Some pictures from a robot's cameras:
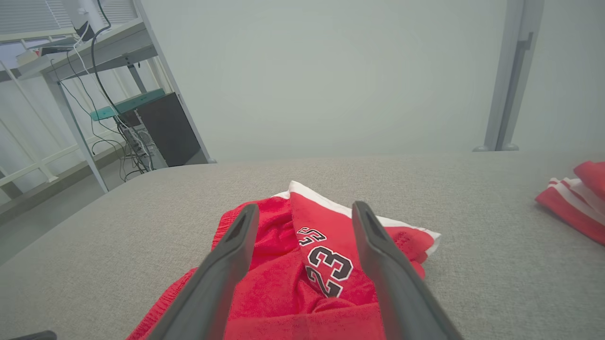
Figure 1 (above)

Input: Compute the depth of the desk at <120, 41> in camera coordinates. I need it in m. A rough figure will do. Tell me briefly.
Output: Around 0.83 m.
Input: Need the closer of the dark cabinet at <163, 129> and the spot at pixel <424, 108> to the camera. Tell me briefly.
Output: Should be the spot at pixel <424, 108>.
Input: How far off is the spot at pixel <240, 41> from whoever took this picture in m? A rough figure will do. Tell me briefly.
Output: 0.66 m from the camera.
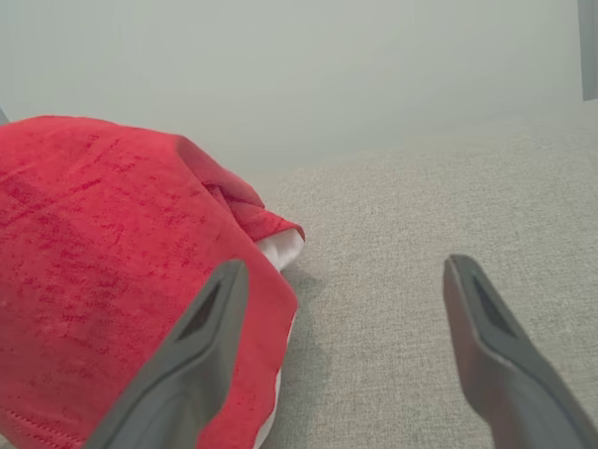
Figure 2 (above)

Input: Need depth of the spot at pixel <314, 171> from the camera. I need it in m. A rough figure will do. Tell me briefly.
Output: Roughly 0.46 m.
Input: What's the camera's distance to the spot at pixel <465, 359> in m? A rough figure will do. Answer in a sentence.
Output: The depth is 0.09 m.
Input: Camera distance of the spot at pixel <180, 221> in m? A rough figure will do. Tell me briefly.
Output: Roughly 0.18 m.
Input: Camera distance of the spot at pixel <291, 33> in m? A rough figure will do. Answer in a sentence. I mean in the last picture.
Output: Its depth is about 0.71 m.
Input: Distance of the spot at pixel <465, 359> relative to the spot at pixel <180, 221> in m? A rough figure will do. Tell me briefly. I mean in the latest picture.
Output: Roughly 0.13 m in a straight line.
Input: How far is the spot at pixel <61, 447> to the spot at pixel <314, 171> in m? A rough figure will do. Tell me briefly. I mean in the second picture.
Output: roughly 0.32 m
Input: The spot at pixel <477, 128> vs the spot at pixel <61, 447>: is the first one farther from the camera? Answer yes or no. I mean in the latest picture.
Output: yes
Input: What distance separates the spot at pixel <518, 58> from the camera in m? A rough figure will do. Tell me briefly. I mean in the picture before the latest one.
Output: Looks like 0.48 m.
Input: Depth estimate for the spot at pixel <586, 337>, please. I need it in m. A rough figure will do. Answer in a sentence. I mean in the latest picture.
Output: It's about 0.20 m away.
